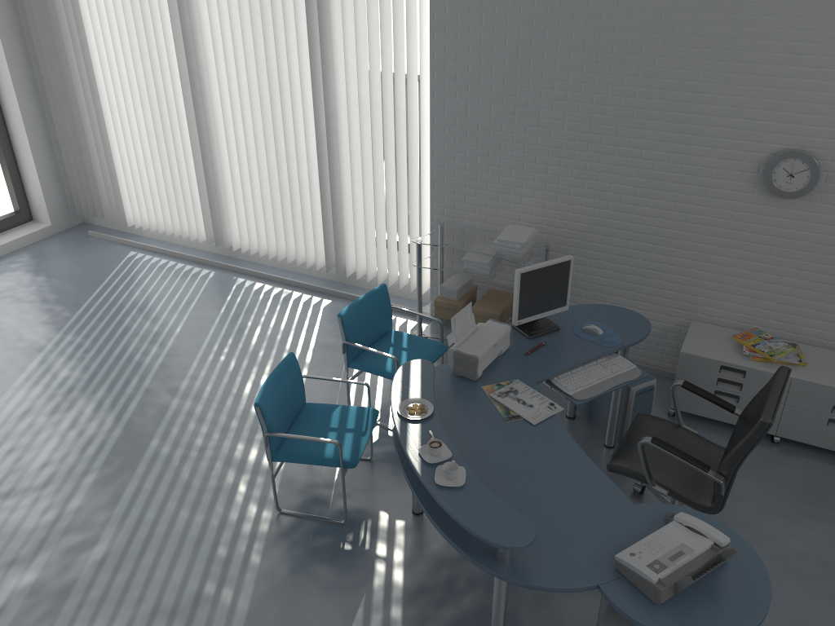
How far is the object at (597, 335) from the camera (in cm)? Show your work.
Endpoints: (575, 325), (621, 342)
Actual size ≈ 27.0 cm
Apparent size = √((621 - 575)² + (342 - 325)²) = 49 px
Focal length ≈ 720 px
Depth = focal length × actual size / apparent size = 720 × 27.0 / 49 = 396.7 cm
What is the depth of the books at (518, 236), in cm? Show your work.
Endpoints: (494, 241), (537, 230)
Actual size ≈ 28.9 cm
Apparent size = √((537 - 494)² + (241 - 230)²) = 44 px
Depth = focal length × actual size / apparent size = 720 × 28.9 / 44 = 472.9 cm
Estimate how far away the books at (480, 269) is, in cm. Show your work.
Endpoints: (463, 267), (492, 271)
Actual size ≈ 20.3 cm
Apparent size = √((492 - 463)² + (271 - 267)²) = 29 px
Depth = focal length × actual size / apparent size = 720 × 20.3 / 29 = 504.0 cm
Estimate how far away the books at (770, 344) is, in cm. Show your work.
Endpoints: (733, 335), (805, 364)
Actual size ≈ 46.4 cm
Apparent size = √((805 - 733)² + (364 - 335)²) = 78 px
Depth = focal length × actual size / apparent size = 720 × 46.4 / 78 = 428.3 cm
